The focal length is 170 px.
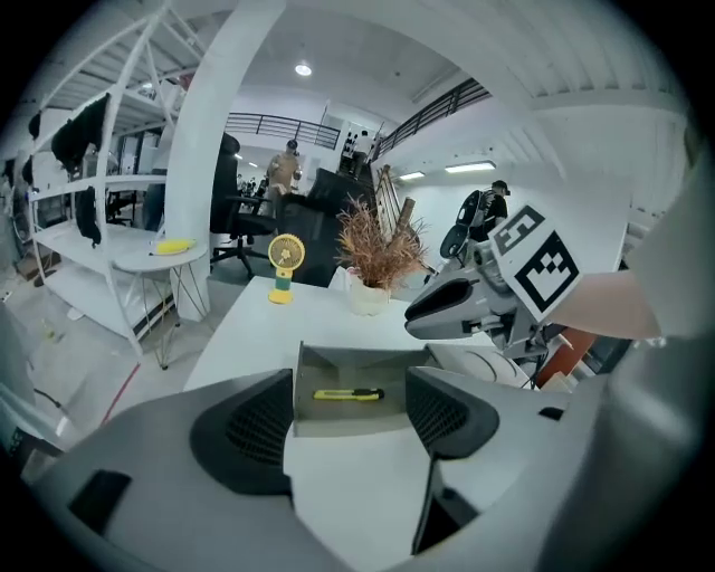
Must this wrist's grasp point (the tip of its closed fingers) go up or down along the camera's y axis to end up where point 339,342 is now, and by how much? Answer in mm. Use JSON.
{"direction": "down", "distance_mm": 56}

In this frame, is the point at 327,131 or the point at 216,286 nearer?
the point at 216,286

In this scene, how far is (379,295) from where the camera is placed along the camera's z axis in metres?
0.406

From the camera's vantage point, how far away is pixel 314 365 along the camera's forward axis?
0.247 meters

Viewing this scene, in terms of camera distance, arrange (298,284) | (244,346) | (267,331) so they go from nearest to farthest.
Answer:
(244,346)
(267,331)
(298,284)

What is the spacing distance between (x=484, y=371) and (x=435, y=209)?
4401 millimetres

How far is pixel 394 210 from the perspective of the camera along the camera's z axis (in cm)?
339.6

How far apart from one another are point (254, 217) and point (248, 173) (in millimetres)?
5744

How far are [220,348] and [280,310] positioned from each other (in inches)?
5.96

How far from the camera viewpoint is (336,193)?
62.6 centimetres

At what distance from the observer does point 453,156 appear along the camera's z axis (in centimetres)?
263.0

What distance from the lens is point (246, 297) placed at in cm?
34.9

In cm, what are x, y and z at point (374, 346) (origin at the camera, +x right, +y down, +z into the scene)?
(4.2, 12.4, 33.1)

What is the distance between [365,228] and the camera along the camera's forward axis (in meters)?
0.365

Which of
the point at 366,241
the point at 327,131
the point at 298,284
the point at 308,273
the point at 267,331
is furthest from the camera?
the point at 327,131

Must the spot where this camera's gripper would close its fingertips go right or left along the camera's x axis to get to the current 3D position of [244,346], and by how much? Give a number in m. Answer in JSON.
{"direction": "left", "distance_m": 0.187}

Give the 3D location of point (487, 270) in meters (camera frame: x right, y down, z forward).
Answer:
(0.138, -0.016, 0.147)

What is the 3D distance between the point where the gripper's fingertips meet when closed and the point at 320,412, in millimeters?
139

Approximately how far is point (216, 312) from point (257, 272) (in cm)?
51.0

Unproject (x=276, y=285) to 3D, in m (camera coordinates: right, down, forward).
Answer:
(-0.184, -0.002, 0.380)

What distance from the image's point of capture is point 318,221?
66.0cm

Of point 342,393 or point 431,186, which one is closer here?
point 342,393

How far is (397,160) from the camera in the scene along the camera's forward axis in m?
3.785

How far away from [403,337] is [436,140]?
3692 mm

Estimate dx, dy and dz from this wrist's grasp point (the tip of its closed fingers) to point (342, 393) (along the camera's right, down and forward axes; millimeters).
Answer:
(-24, 92, 95)

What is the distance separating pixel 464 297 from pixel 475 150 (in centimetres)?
362.5

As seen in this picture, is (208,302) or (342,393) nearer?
(342,393)
